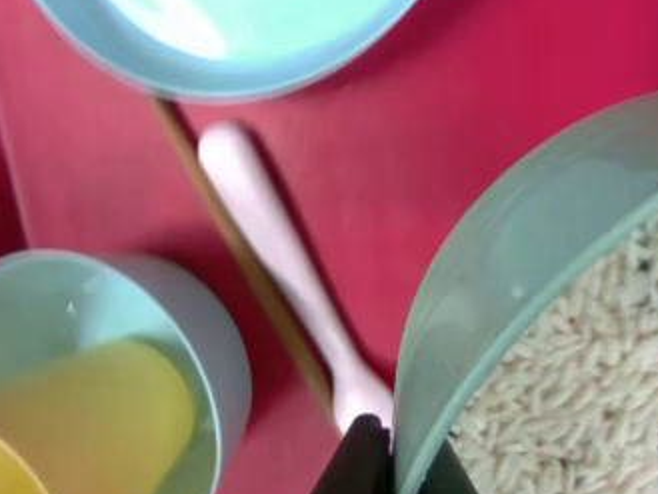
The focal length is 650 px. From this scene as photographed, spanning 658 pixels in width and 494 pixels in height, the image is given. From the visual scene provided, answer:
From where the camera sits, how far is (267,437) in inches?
10.79

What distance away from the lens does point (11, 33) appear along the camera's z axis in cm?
27.5

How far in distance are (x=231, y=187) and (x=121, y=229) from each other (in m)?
0.060

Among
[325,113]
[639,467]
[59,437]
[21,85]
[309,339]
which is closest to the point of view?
[639,467]

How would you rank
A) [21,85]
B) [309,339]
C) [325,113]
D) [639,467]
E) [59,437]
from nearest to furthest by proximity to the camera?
[639,467] → [59,437] → [325,113] → [309,339] → [21,85]

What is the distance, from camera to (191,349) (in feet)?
0.734

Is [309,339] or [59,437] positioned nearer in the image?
[59,437]

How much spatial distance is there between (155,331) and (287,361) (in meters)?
0.056

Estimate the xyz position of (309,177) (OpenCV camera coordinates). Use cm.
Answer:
(-0.7, -2.6, 24.0)

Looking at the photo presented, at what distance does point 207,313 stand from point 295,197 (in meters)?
0.053

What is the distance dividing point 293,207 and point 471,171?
68 millimetres

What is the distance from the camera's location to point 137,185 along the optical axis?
268mm

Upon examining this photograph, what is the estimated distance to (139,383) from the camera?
9.68 inches

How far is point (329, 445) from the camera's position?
26.4 cm

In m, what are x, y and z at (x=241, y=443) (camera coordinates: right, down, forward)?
(-0.036, 0.081, 0.280)

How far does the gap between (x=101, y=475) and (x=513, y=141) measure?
6.68 inches

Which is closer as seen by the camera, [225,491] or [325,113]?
[325,113]

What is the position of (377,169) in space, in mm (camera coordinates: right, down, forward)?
(18, -28, 230)

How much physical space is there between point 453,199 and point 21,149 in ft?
0.613

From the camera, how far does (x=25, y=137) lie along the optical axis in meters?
0.284

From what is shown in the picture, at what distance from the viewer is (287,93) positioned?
0.235 m

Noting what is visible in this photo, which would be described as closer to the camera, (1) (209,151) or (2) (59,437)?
(2) (59,437)

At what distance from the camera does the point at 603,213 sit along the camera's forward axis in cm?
7.1
